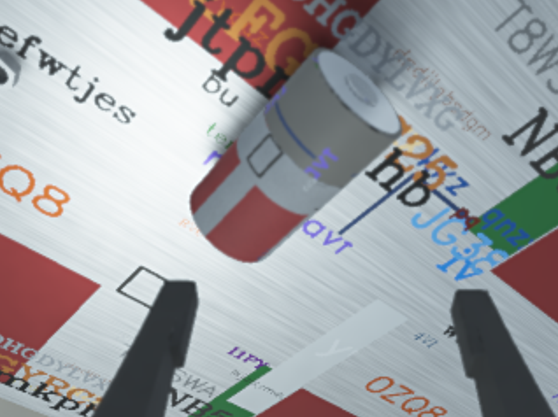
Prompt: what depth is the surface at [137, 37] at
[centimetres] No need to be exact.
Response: In camera coordinates, the surface at [137, 37] has a depth of 16cm.

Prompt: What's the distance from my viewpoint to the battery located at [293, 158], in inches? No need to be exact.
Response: The distance from the camera to the battery located at [293, 158] is 6in.

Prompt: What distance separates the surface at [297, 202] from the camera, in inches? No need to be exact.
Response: The surface at [297, 202] sits 6in from the camera.

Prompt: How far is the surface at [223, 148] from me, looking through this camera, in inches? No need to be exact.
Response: From where the picture was taken, the surface at [223, 148] is about 7in away.

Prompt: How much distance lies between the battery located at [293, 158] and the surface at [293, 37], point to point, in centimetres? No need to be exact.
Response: The surface at [293, 37] lies at a distance from the battery located at [293, 158] of about 4cm.

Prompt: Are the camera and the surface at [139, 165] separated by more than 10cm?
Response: yep

